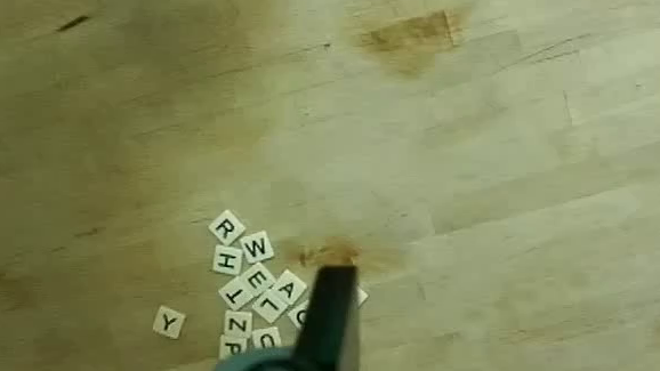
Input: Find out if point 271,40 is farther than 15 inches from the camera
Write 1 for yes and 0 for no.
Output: 1
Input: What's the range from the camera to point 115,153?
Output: 22.9 inches
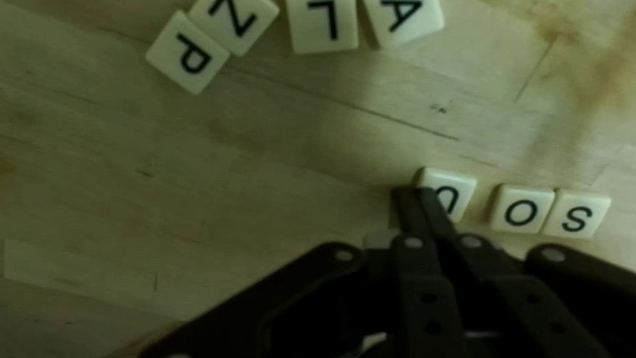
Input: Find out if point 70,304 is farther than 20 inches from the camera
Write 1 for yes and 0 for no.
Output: 0
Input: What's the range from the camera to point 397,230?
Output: 5.7 inches
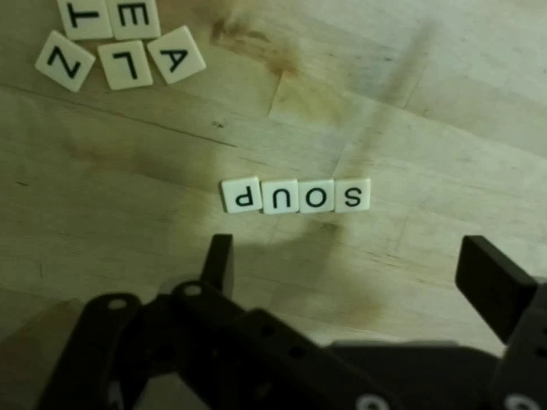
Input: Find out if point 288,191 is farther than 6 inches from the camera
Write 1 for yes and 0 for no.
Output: 1
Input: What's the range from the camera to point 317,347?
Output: 3.4 inches
